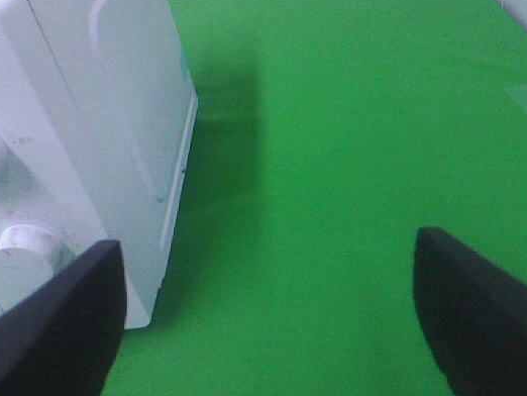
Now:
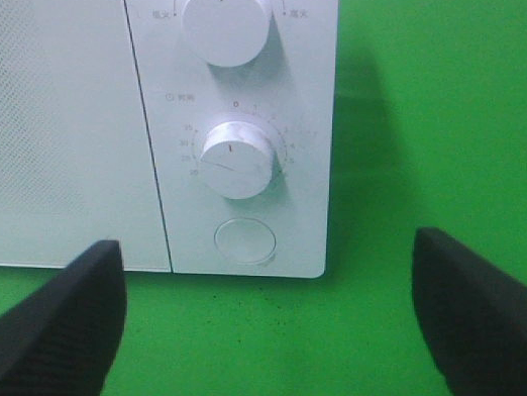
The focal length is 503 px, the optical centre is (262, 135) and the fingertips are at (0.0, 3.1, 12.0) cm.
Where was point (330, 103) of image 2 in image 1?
[86, 198]
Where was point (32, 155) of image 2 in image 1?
out of view
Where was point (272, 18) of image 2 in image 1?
[3, 148]
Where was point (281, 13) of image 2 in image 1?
[11, 142]
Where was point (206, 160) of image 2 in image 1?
out of view
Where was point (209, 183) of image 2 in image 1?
[5, 279]
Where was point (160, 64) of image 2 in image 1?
out of view
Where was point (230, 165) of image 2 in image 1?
[14, 265]
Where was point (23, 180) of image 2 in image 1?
out of view
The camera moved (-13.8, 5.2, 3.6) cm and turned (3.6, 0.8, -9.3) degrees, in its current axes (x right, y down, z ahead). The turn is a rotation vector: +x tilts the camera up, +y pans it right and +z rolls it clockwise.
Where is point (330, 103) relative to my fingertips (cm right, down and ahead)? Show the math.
Match in image 1: (86, 198)
Lens distortion: small
Corrected for the turn = (86, 198) rotated by (-3.6, -0.8, 9.3) degrees = (66, 200)
Disparity in x = 66 - 330 = -264 px
Pixels from centre = 66 - 262 = -196 px
Depth = (focal length × move right - pixels from centre × move ahead) / disparity = (503 × (-13.8) - (-196) × 3.6) / (-264) = (-6941.4 - (-705.6)) / (-264) = -6235.8 / (-264) = 23.6 cm
Right of the camera = (x - centre x) × depth / focal length = (330 - 262) × 23.6 / 503 = 3.2 cm
Down from the camera = (y - centre y) × depth / focal length = (103 - 135) × 23.6 / 503 = -1.5 cm
Offset = (right, down, depth) - fingertips = (3.2, -1.5, 23.6) - (0.0, 3.1, 12.0) = (3.2, -4.6, 11.6) cm
Is that point where the fingertips would close? no
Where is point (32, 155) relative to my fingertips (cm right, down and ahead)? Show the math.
Match in image 1: out of view, so can't triangulate
Depth by eye ≈ 26.9 cm
Right of the camera = (x - centre x) × depth / focal length = (32 - 262) × 26.9 / 503 = -12.3 cm
Down from the camera = (y - centre y) × depth / focal length = (155 - 135) × 26.9 / 503 = 1.1 cm
Offset = (right, down, depth) - fingertips = (-12.3, 1.1, 26.9) - (0.0, 3.1, 12.0) = (-12.3, -2.0, 14.9) cm
Is that point where the fingertips would close? no
